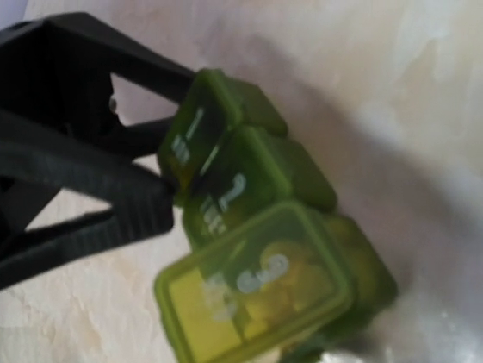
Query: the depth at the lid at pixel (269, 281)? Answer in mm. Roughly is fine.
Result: 91
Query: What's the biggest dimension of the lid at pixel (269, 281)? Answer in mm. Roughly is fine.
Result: 41
